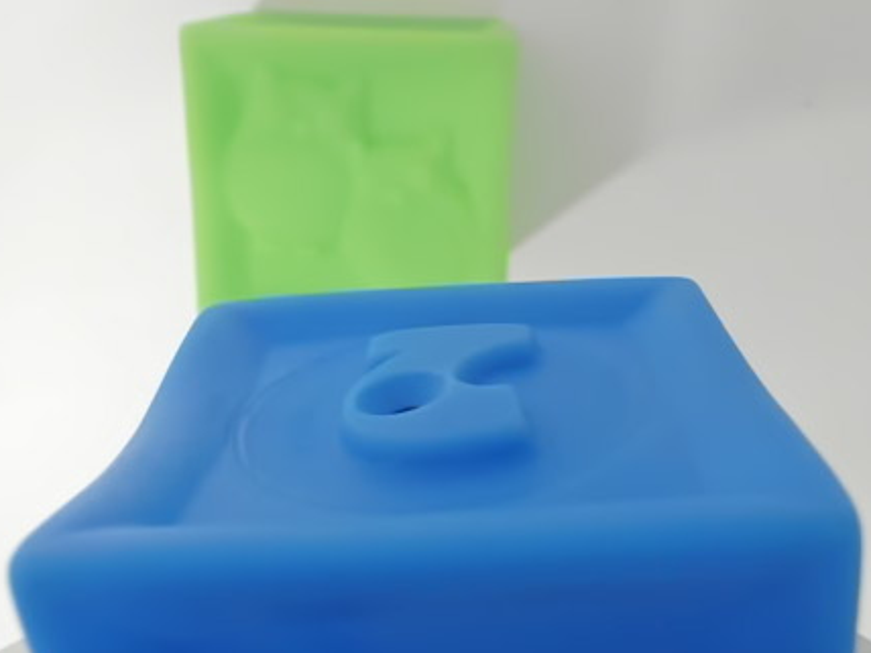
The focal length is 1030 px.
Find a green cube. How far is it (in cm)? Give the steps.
Pixel: (349, 137)
Edges: (191, 162), (510, 140)
Span in the image = √((510 - 191)² + (162 - 140)²) = 320 px
Physical span ≈ 5.4 cm
Distance = focal length × physical span / span in the image = 1030 × 5.4 / 320 = 17.4 cm
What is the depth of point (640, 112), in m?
0.221
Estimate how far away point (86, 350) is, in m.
0.238
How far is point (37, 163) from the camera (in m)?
0.225
